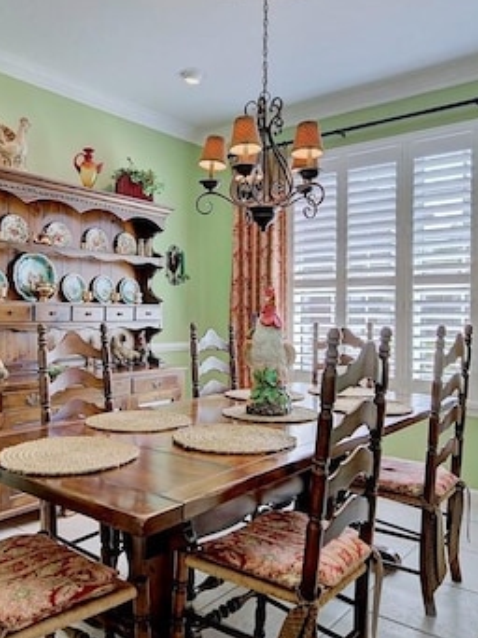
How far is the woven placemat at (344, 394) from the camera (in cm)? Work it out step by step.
Opposite edges: (306, 392), (373, 393)
Physical size ~ 37.6 cm
Size in pixels = sqrt((373 - 306)**2 + (393 - 392)**2) = 67 px
Focal length ~ 550 px
Depth = focal length * physical size / size in pixels = 550 * 37.6 / 67 = 308.7 cm
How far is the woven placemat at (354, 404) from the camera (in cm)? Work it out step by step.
Opposite edges: (334, 404), (413, 408)
Physical size ~ 37.2 cm
Size in pixels = sqrt((413 - 334)**2 + (408 - 404)**2) = 79 px
Depth = focal length * physical size / size in pixels = 550 * 37.2 / 79 = 259.0 cm
